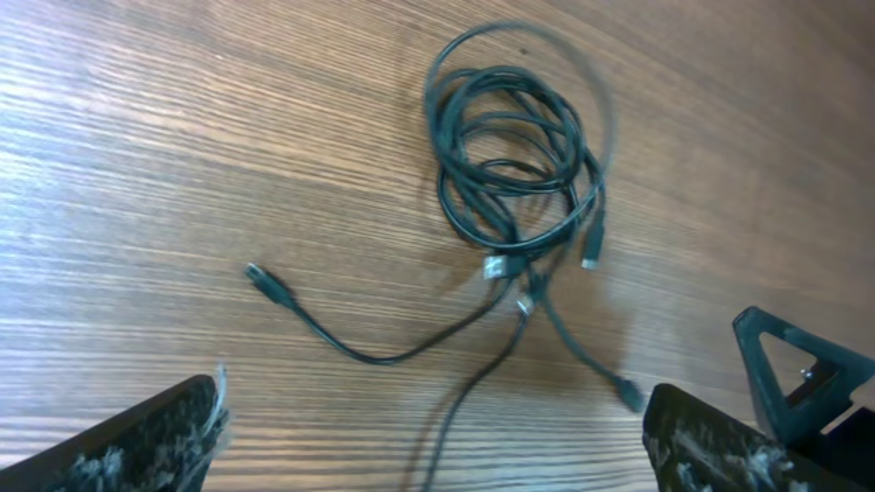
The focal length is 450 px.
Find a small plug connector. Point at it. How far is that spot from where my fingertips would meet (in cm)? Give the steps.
Where the fingertips would meet: at (434, 404), depth ≈ 9.5 cm
Small plug connector: at (268, 284), depth ≈ 21.6 cm
Ahead = object depth - fingertip depth = 21.6 - 9.5 = 12.1 cm
Right of the fingertips ≈ -8.2 cm
Down from the fingertips ≈ -1.5 cm
Straight-line distance = √(ahead² + right² + down²) = √(12.1² + (-8.2)² + (-1.5)²) = 14.7 cm
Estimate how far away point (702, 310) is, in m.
0.355
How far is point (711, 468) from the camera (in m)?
0.074
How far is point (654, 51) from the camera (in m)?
0.339
